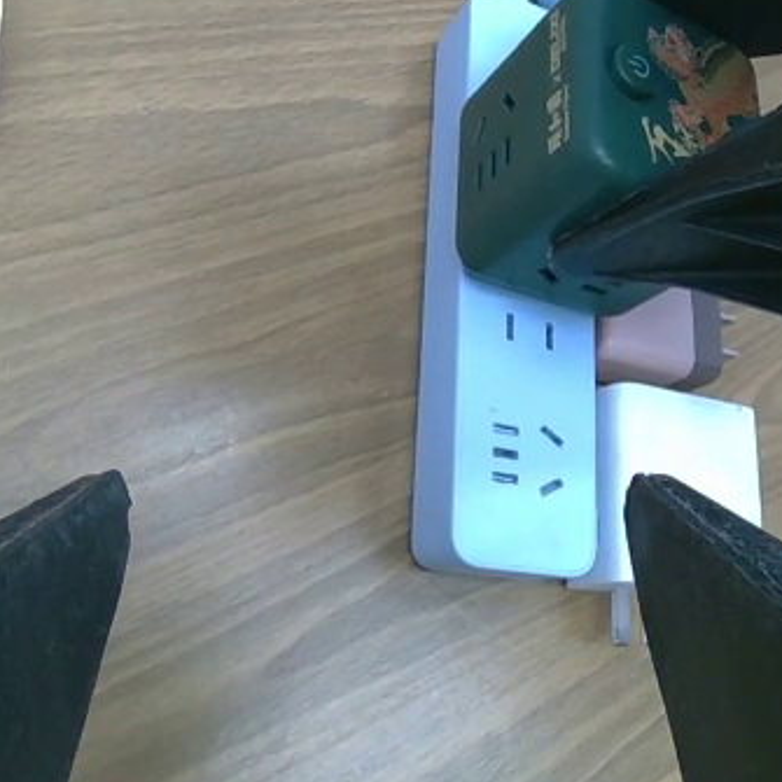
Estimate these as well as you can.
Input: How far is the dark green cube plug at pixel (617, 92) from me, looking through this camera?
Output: 0.197 m
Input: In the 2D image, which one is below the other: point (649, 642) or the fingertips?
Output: point (649, 642)
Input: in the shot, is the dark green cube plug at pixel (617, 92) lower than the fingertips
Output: nope
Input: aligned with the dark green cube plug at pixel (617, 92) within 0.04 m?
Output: nope
